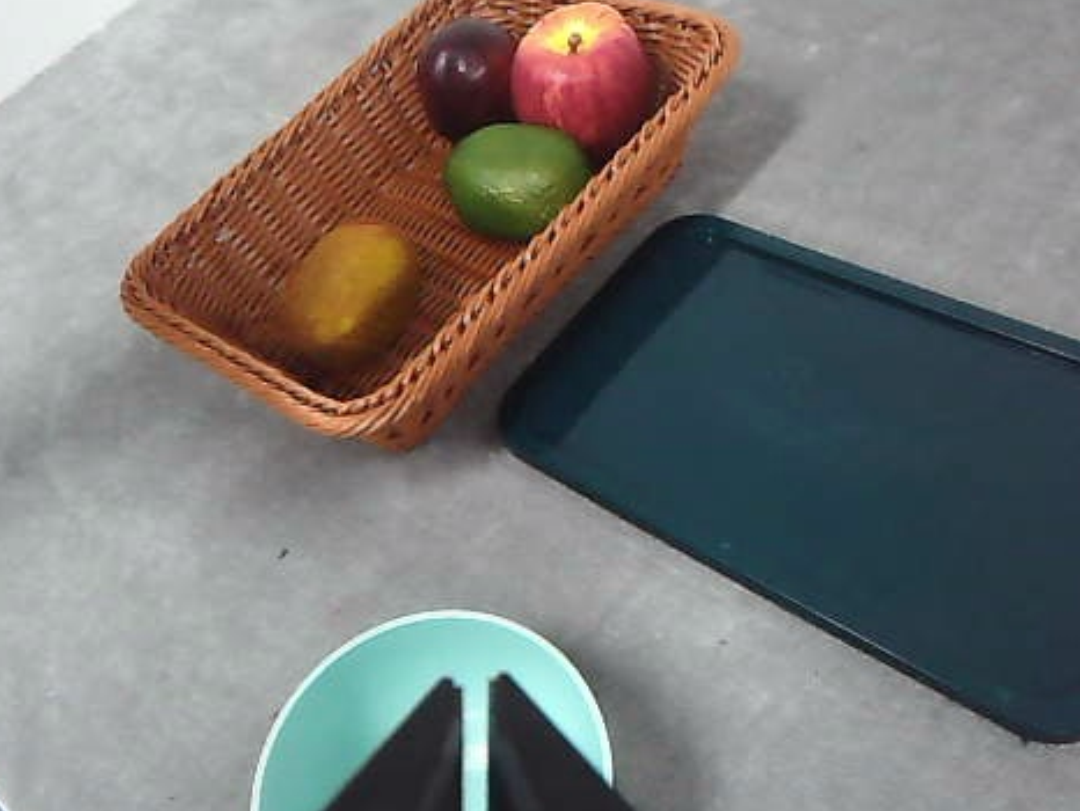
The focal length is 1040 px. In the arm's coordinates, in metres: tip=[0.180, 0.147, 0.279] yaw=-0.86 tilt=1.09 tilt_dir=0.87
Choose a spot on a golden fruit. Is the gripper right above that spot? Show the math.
Golden fruit: pixel (346, 286)
Going straight down, the gripper lands: below the picture
Error right in the picture ≈ -0.114 m
Error up in the picture ≈ 0.316 m
Picture right, in the arm's axes = (cos(yaw), sin(yaw)) = (cos(-0.86), sin(-0.86)) = (0.652, -0.758)
Picture up, in the arm's axes = (-sin(yaw), cos(yaw)) = (0.758, 0.652)
Move = error right · picture right + error up · picture up = -0.114 · (0.652, -0.758) + 0.316 · (0.758, 0.652) = (0.165, 0.292) m
Goal = tip + move = (0.180, 0.147) + (0.165, 0.292) = (0.345, 0.439) m
Length of the move = √(0.165² + 0.292²) = 0.335 m
Lined up (within 0.02 m)? 0.335 ≥ 0.02, so no
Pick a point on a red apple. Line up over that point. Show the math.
Red apple: pixel (580, 72)
Going straight down, the gripper lands: below the picture
Error right in the picture ≈ 0.007 m
Error up in the picture ≈ 0.403 m
Picture right, in the arm's axes = (cos(yaw), sin(yaw)) = (cos(-0.86), sin(-0.86)) = (0.652, -0.758)
Picture up, in the arm's axes = (-sin(yaw), cos(yaw)) = (0.758, 0.652)
Move = error right · picture right + error up · picture up = 0.007 · (0.652, -0.758) + 0.403 · (0.758, 0.652) = (0.310, 0.257) m
Goal = tip + move = (0.180, 0.147) + (0.310, 0.257) = (0.490, 0.404) m
Length of the move = √(0.310² + 0.257²) = 0.403 m
Lined up to begin with (within 0.02 m)? 0.403 ≥ 0.02, so no
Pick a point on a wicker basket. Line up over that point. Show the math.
Wicker basket: pixel (409, 381)
Going straight down, the gripper lands: below the picture
Error right in the picture ≈ -0.079 m
Error up in the picture ≈ 0.244 m
Picture right, in the arm's axes = (cos(yaw), sin(yaw)) = (cos(-0.86), sin(-0.86)) = (0.652, -0.758)
Picture up, in the arm's axes = (-sin(yaw), cos(yaw)) = (0.758, 0.652)
Move = error right · picture right + error up · picture up = -0.079 · (0.652, -0.758) + 0.244 · (0.758, 0.652) = (0.133, 0.219) m
Goal = tip + move = (0.180, 0.147) + (0.133, 0.219) = (0.313, 0.366) m
Length of the move = √(0.133² + 0.219²) = 0.256 m
Lined up to begin with (within 0.02 m)? 0.256 ≥ 0.02, so no
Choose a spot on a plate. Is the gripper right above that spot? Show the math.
Plate: pixel (872, 464)
Going straight down, the gripper lands: below the picture
Error right in the picture ≈ 0.096 m
Error up in the picture ≈ 0.213 m
Picture right, in the arm's axes = (cos(yaw), sin(yaw)) = (cos(-0.86), sin(-0.86)) = (0.652, -0.758)
Picture up, in the arm's axes = (-sin(yaw), cos(yaw)) = (0.758, 0.652)
Move = error right · picture right + error up · picture up = 0.096 · (0.652, -0.758) + 0.213 · (0.758, 0.652) = (0.224, 0.066) m
Goal = tip + move = (0.180, 0.147) + (0.224, 0.066) = (0.404, 0.213) m
Length of the move = √(0.224² + 0.066²) = 0.234 m
Lined up (within 0.02 m)? 0.234 ≥ 0.02, so no
